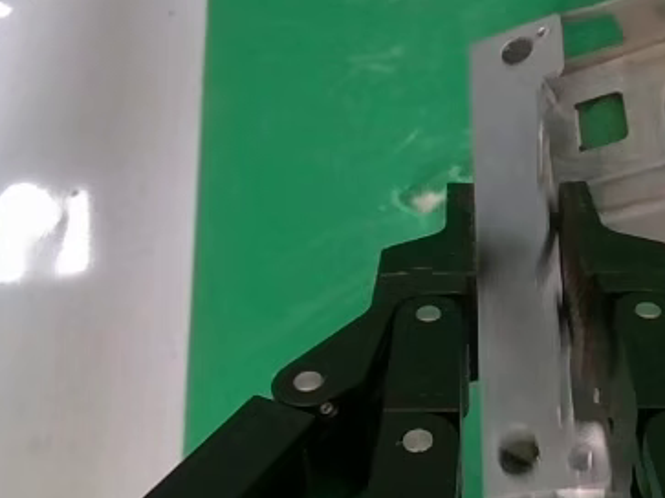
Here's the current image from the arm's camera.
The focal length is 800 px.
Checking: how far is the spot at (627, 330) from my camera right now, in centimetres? 11.0 cm
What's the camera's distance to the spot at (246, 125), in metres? 0.259 m
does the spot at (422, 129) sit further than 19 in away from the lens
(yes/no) no
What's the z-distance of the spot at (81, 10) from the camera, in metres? 0.536 m
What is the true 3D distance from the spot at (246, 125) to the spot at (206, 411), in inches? 3.5 in
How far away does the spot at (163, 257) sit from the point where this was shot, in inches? 18.0 in
